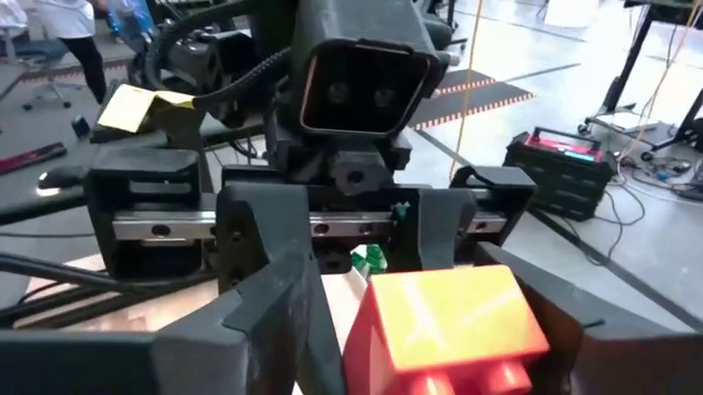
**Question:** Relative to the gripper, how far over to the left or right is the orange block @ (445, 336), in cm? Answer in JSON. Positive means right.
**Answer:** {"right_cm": 0.6}

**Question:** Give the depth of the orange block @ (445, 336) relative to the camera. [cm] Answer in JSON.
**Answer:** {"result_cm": 6.8}

